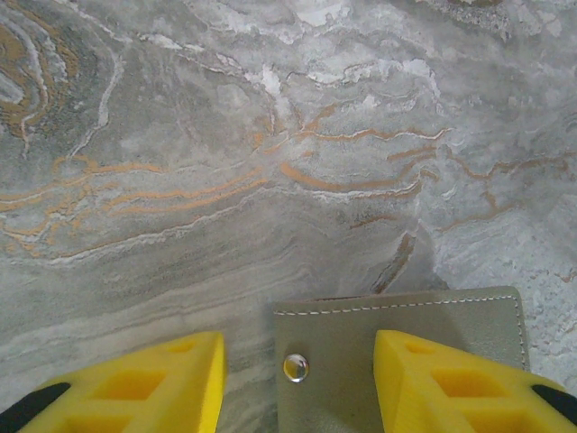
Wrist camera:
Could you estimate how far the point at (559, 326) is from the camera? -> The depth is 5.7 inches.
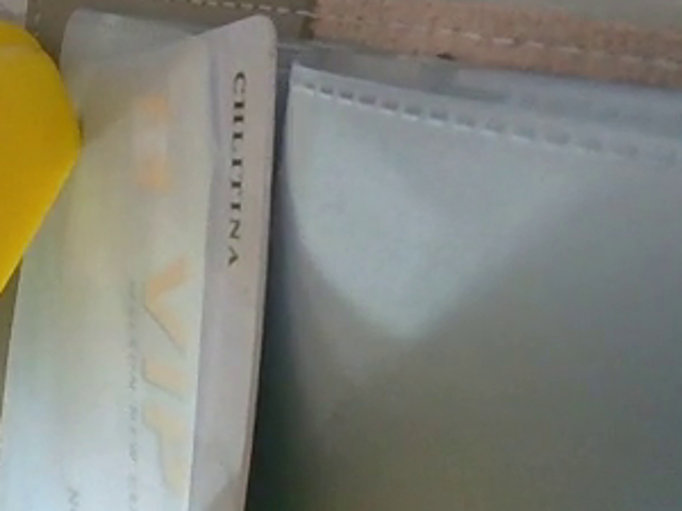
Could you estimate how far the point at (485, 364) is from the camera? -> The depth is 3.1 inches.
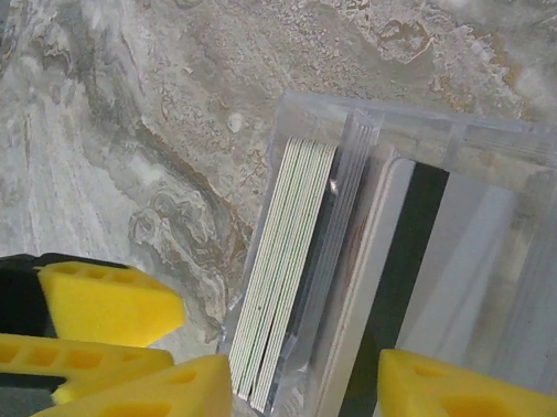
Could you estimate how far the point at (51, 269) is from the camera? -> The depth is 7.5 inches.
